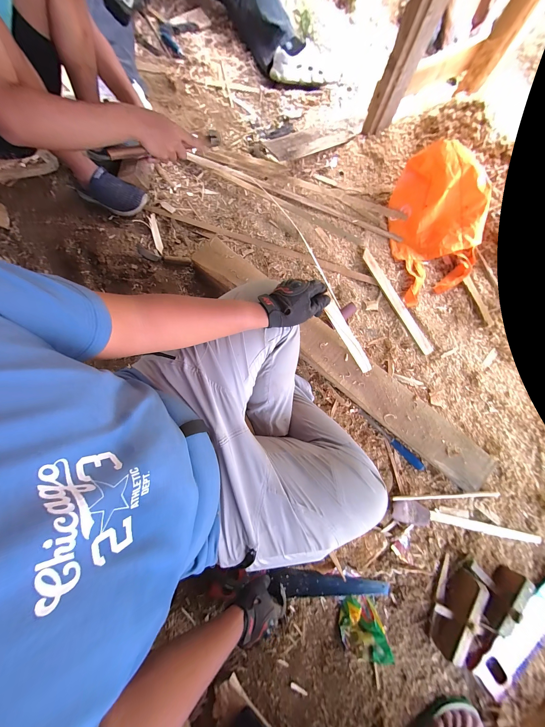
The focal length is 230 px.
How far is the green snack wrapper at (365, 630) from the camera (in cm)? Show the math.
Endpoints: (355, 596), (378, 665)
Real size ≈ 18.8 cm
Apparent size = √((378 − 355)² + (665 − 596)²) = 73 px
Distance from the camera = focal length × real size / apparent size = 230 × 18.8 / 73 = 59.2 cm
